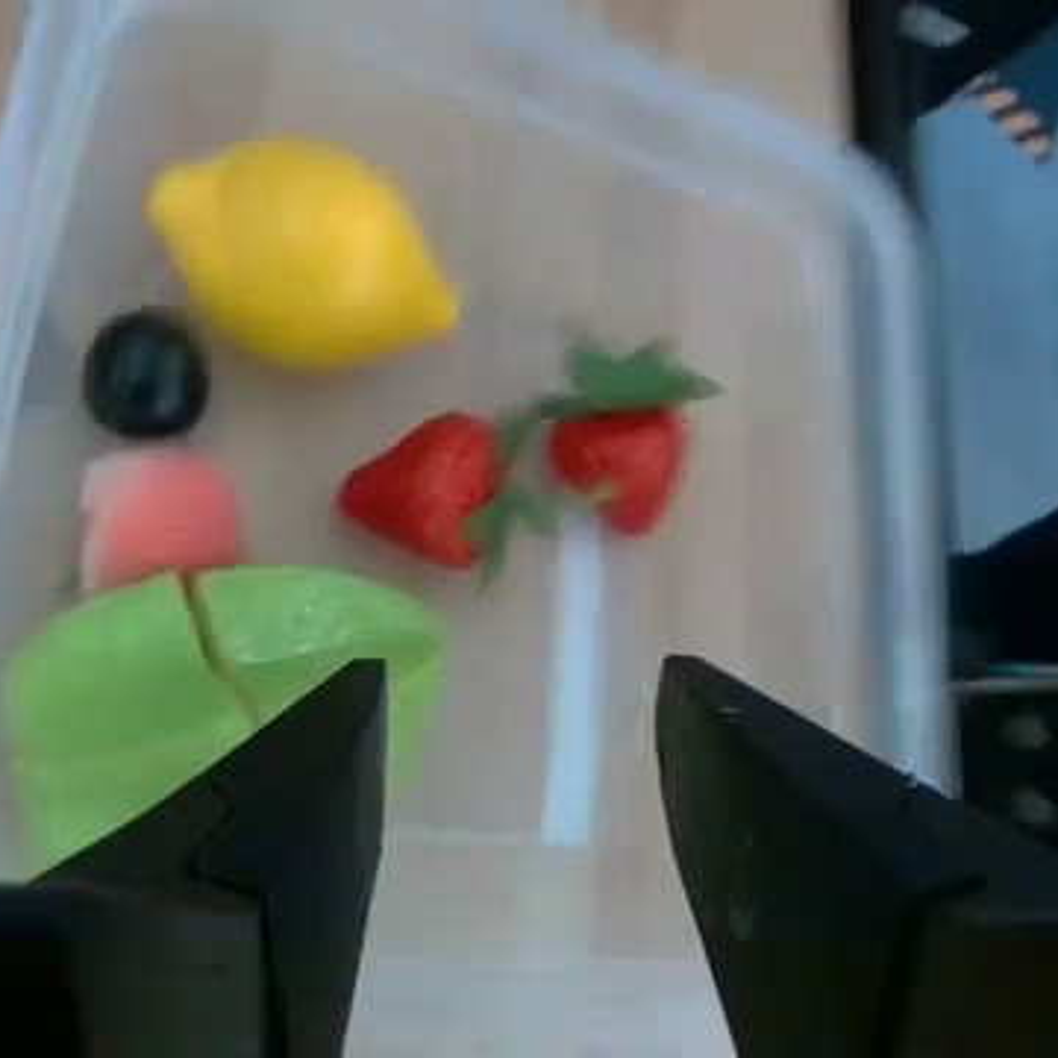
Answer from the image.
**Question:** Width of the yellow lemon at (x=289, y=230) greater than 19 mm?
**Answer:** yes

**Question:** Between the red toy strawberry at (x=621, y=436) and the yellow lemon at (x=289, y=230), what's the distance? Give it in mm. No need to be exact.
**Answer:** 92

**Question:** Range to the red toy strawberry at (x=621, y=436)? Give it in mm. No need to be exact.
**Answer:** 222

